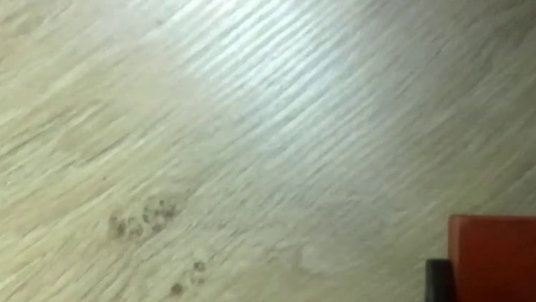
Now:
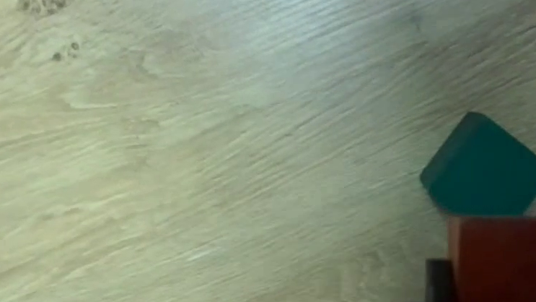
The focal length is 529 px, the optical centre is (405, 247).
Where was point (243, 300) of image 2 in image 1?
out of view
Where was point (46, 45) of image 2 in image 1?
[158, 277]
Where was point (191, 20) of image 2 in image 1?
[358, 179]
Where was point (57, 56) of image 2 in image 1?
[177, 289]
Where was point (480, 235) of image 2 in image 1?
moved
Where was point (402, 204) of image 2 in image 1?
out of view
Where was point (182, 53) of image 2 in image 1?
[355, 231]
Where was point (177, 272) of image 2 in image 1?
out of view
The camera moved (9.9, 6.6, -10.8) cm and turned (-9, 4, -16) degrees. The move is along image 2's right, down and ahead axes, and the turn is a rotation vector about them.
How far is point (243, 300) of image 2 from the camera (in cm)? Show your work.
Match in image 1: out of view, so can't triangulate
Depth ≈ 33.2 cm
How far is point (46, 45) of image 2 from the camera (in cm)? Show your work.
Match in image 1: (158, 277)
Lens distortion: small
Without the rotation = (158, 277) rotated by (9, -4, 16) degrees = (121, 116)
Disparity in x = 121 - 46 = 75 px
Pixels from centre = 121 - 405 = -284 px
Depth = (focal length · move right - pixels from centre · move ahead) / disparity = (529 · 9.9 - (-284) · (-10.8)) / 75 = (5237.1 - 3067.2) / 75 = 2169.9 / 75 = 28.9 cm
